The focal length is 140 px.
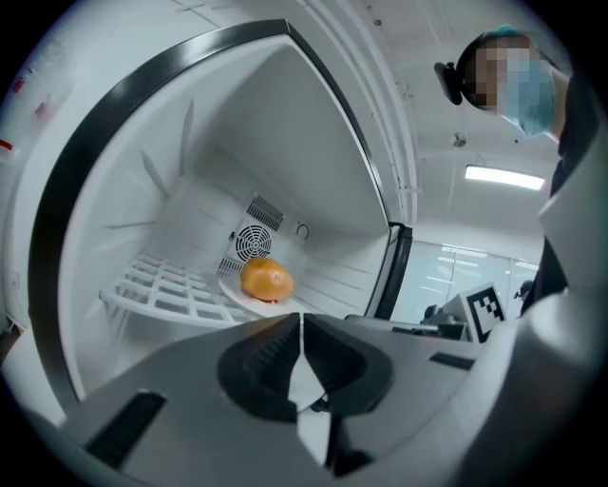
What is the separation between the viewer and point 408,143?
1.193m

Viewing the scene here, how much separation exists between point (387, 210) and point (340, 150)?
0.163 m

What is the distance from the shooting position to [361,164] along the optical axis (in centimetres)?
17.2

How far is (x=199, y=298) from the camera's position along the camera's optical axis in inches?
4.95

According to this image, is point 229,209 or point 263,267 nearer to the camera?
point 263,267

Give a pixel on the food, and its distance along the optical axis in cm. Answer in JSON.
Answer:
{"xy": [266, 281], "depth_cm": 18.7}

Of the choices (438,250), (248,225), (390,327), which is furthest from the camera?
(438,250)

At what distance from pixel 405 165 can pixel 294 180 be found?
2011 millimetres

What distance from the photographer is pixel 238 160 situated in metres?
0.241

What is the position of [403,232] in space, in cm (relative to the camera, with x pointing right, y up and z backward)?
(23.5, 2.8, -30.1)

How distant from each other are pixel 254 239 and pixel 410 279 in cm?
291.0

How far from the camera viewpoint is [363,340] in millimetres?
63

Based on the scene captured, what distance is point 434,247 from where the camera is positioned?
84.70 inches

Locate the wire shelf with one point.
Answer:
[161, 291]

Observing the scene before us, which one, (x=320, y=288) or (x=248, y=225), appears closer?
(x=248, y=225)

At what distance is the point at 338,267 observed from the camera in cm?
34.8

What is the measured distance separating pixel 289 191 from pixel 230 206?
0.418 ft

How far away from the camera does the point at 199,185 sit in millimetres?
203

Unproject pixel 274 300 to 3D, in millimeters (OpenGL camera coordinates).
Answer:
(-45, -83, -203)
